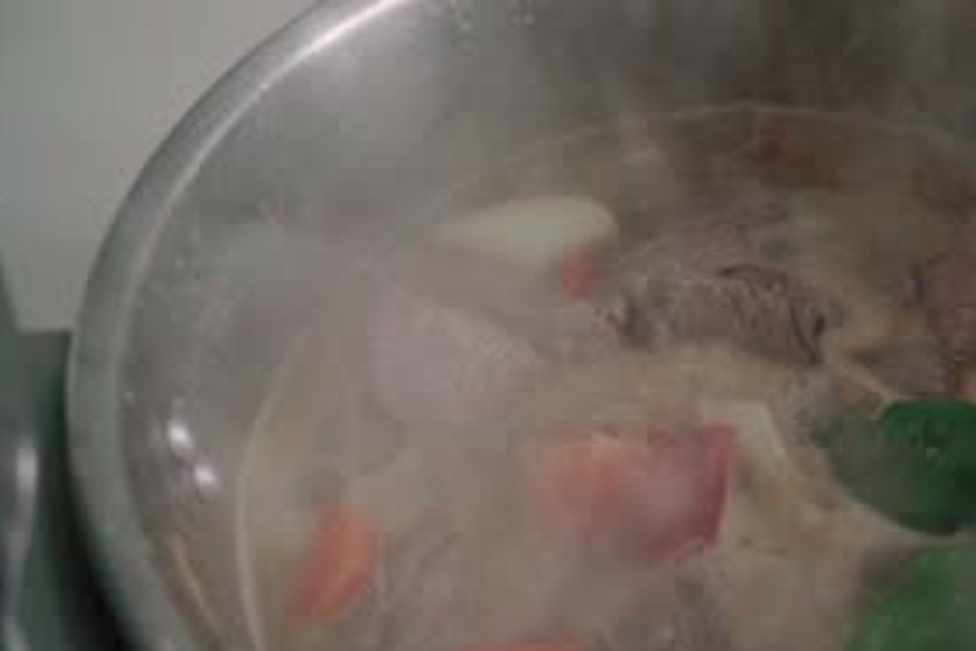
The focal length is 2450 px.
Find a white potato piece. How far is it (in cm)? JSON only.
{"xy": [533, 232], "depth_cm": 59.1}
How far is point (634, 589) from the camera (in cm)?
52.3
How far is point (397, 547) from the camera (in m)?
0.532
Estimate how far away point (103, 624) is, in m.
0.447
